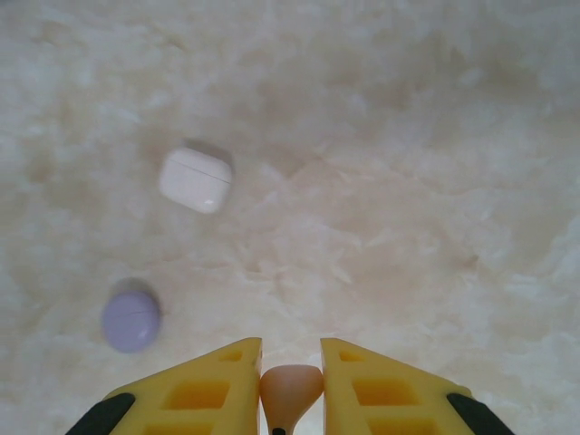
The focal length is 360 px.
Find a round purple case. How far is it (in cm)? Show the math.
Pixel: (131, 319)
Edge pixels: (125, 289), (137, 350)
Span in pixels = √((137 - 125)² + (350 - 289)²) = 62 px
Physical span ≈ 5.0 cm
Distance = focal length · physical span / span in pixels = 360 · 5.0 / 62 = 29.0 cm
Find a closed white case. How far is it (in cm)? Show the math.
Pixel: (195, 179)
Edge pixels: (162, 166), (228, 192)
Span in pixels = √((228 - 162)² + (192 - 166)²) = 71 px
Physical span ≈ 6.0 cm
Distance = focal length · physical span / span in pixels = 360 · 6.0 / 71 = 30.4 cm
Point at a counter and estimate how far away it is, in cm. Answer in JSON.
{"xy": [408, 181], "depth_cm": 25.4}
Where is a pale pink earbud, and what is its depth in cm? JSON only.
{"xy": [290, 389], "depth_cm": 8.9}
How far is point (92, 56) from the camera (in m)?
0.35
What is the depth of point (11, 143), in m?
0.37
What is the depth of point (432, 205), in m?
0.25
